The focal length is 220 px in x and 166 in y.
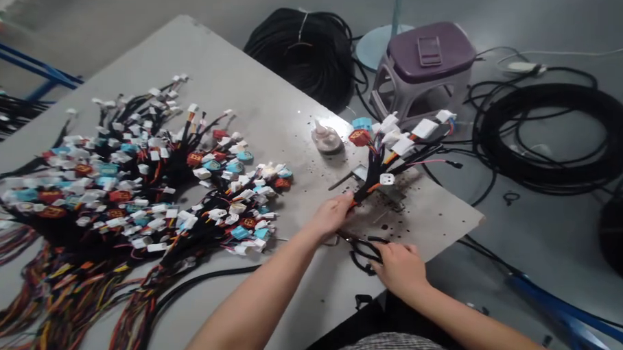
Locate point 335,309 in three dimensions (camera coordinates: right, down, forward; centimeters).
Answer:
(5.3, 38.2, 43.6)

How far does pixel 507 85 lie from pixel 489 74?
13.1 cm

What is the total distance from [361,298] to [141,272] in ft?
1.817

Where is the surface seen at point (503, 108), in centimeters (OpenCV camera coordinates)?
(105.4, -48.4, 111.1)

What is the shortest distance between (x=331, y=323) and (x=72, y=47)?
8.584 feet

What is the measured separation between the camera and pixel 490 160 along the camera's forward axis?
1.091 meters

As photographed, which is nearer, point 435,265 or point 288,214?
point 288,214

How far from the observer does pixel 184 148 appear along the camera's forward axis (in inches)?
22.71

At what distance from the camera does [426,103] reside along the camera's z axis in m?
1.355

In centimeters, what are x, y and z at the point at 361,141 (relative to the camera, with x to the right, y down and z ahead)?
(8.1, -6.9, 34.0)

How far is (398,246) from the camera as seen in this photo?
0.394 m

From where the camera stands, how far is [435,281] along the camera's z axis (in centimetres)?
109.1

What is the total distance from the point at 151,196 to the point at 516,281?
1.553 m

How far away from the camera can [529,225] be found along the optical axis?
99.1 centimetres

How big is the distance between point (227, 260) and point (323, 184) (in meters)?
0.338

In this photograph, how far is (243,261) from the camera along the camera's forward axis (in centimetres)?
52.8

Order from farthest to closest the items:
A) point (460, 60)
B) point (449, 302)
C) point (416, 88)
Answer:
point (416, 88)
point (460, 60)
point (449, 302)

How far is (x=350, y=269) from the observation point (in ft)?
1.480

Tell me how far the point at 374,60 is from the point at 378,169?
149.4 centimetres

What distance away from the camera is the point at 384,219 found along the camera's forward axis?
460 millimetres

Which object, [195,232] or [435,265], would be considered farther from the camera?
[435,265]

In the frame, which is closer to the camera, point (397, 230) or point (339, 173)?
point (397, 230)

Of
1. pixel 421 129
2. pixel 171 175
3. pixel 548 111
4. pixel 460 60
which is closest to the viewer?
pixel 421 129
